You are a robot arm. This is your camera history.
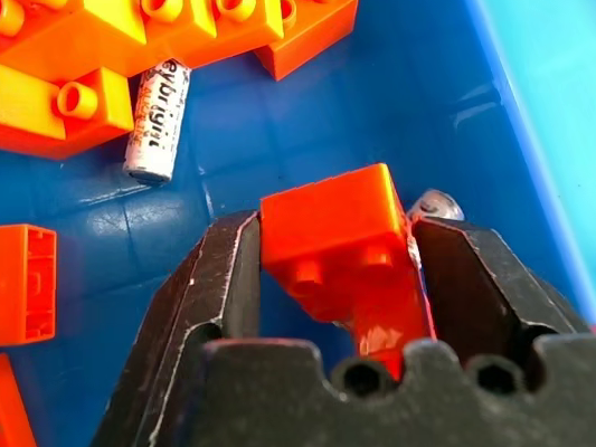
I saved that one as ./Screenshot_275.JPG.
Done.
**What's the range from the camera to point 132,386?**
6.1cm

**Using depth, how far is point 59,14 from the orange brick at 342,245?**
8.2cm

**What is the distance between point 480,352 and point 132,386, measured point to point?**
5.7cm

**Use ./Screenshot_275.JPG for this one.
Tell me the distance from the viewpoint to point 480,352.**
7.7cm

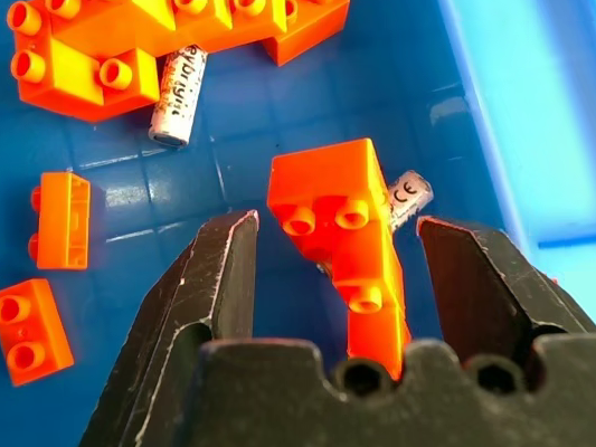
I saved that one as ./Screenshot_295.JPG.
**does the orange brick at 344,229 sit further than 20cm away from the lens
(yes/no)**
No

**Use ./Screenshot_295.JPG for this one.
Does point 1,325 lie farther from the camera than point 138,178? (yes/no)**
No

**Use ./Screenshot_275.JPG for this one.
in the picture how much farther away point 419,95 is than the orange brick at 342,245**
4.6cm

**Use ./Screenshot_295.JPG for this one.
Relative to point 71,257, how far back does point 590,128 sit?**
2.5cm

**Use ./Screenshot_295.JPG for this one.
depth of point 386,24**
17.0cm

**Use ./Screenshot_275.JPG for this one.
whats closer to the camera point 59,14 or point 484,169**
Point 59,14

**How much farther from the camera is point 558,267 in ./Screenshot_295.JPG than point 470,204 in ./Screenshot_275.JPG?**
2.7cm

